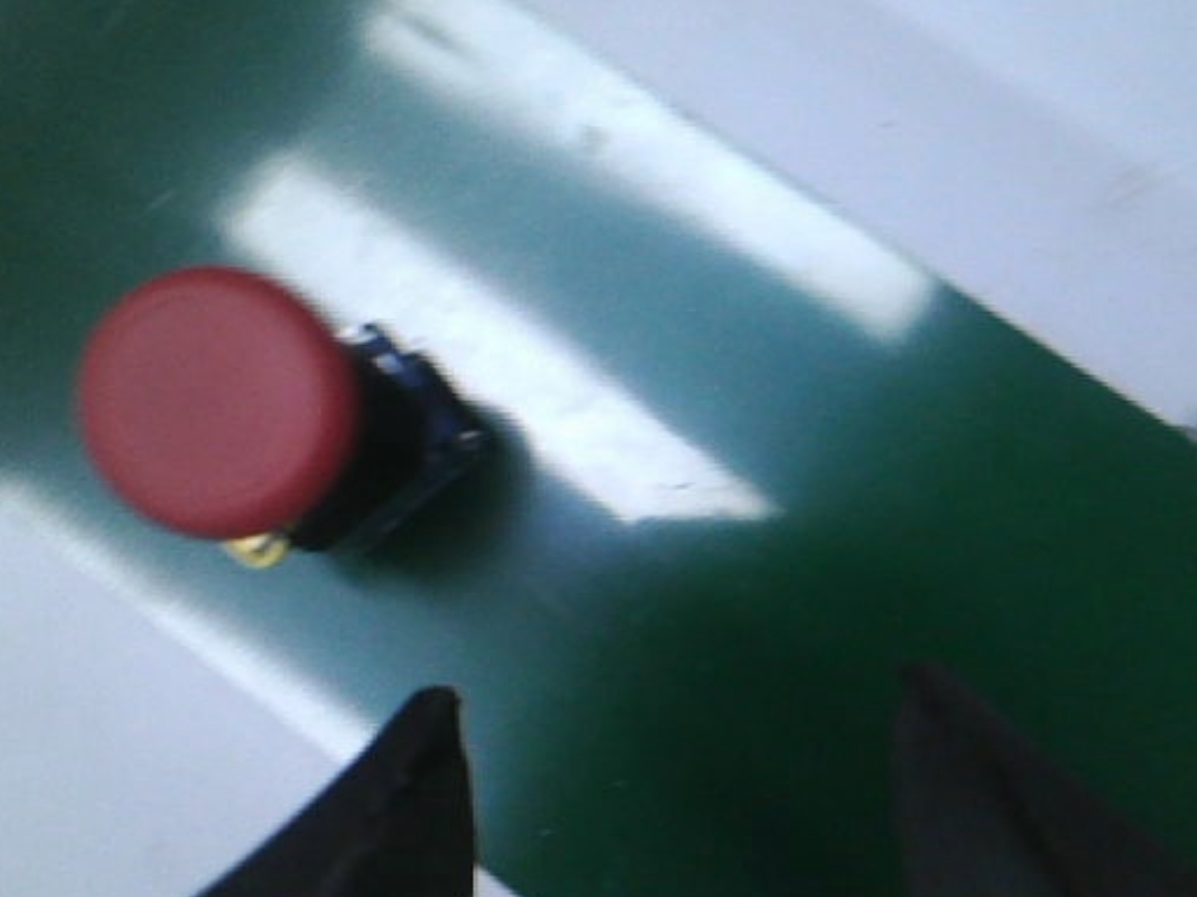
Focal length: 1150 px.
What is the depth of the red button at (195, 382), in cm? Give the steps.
True size ≈ 3.1 cm
Edges: (118, 305), (315, 502)
Size in the image = √((315 - 118)² + (502 - 305)²) = 279 px
Depth = focal length × true size / size in the image = 1150 × 3.1 / 279 = 12.8 cm
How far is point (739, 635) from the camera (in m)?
0.223
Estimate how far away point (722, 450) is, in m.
0.226
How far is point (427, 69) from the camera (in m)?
0.235
